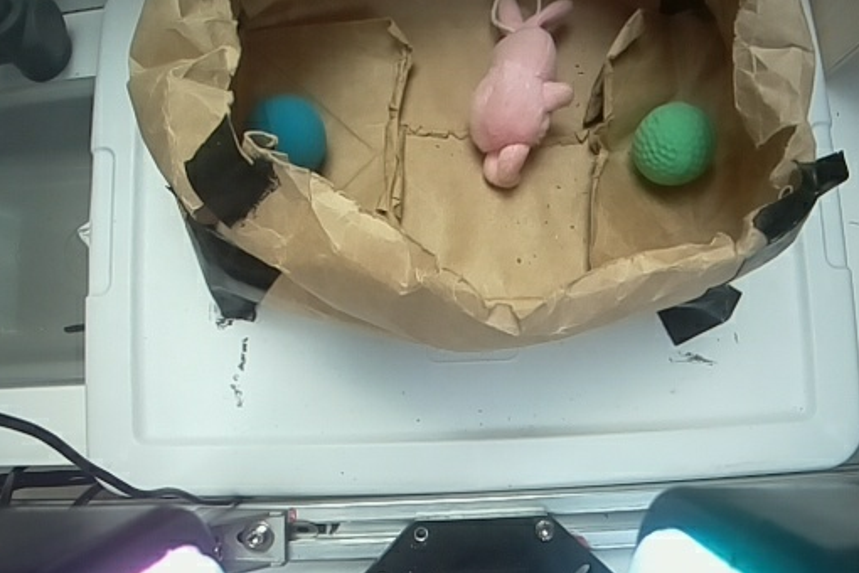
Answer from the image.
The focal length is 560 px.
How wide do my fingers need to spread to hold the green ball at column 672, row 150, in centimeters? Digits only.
3.9

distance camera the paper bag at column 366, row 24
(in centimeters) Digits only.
29.7

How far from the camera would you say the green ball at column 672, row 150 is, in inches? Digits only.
10.4

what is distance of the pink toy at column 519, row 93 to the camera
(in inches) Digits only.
10.5

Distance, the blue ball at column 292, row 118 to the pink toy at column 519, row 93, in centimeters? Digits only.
11.4

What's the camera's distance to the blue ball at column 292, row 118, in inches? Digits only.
10.9

